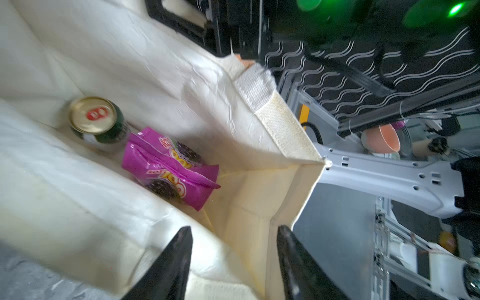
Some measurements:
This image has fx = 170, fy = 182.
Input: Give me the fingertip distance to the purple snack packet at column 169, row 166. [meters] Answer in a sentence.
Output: The purple snack packet at column 169, row 166 is 0.163 meters away.
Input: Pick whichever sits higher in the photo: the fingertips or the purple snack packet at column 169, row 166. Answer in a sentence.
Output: In the photo, the purple snack packet at column 169, row 166 appears higher than the fingertips.
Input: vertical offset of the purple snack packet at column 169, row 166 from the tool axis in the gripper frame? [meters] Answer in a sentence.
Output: Move the gripper 0.044 meters down.
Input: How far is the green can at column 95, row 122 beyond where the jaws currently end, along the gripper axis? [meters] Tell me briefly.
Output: Roughly 0.165 meters.
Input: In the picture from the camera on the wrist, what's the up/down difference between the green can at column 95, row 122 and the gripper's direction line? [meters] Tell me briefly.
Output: Around 0.003 meters up, I think.
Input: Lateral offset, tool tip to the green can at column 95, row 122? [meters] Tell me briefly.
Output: Approximately 0.196 meters to the left.
